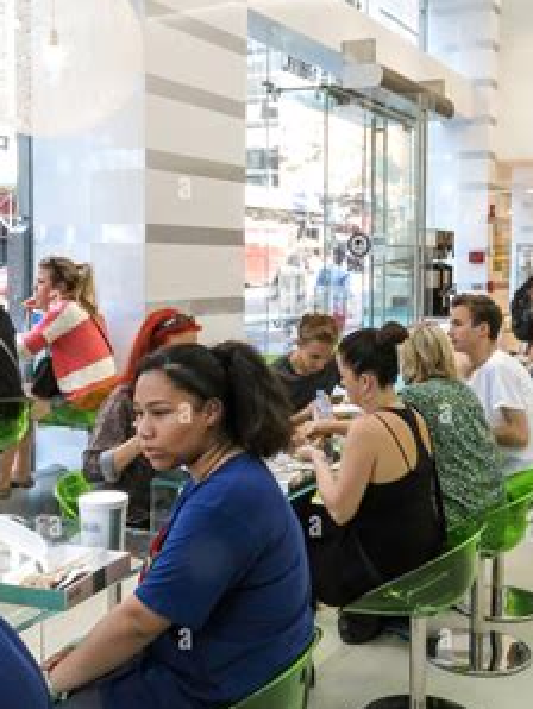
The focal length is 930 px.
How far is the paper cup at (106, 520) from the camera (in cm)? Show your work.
Edges: (106, 490), (106, 550)
Real size ≈ 15.6 cm
Size in pixels = 550 - 490 = 60 px
Distance from the camera = focal length × real size / size in pixels = 930 × 15.6 / 60 = 241.8 cm
